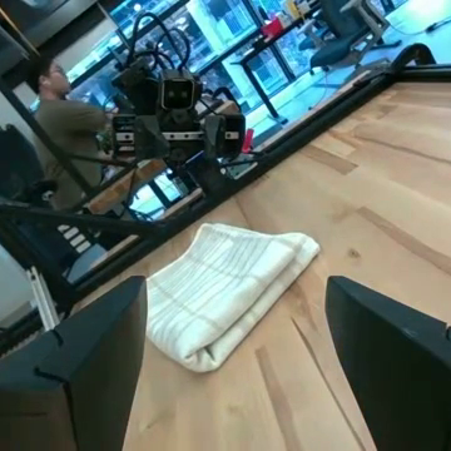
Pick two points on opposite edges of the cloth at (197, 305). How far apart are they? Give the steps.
Real span ≈ 16.6 cm
Opposite edges: (160, 349), (261, 233)
Apparent span = √((261 - 160)² + (349 - 233)²) = 154 px
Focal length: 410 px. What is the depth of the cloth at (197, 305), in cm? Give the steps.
Distance from the camera = focal length · real span / apparent span = 410 · 16.6 / 154 = 44.2 cm
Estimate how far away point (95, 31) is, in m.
4.343
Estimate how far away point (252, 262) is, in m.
0.426
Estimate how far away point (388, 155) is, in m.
0.515
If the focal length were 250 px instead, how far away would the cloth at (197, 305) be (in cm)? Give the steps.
Distance from the camera = focal length · real span / apparent span = 250 · 16.6 / 154 = 26.9 cm
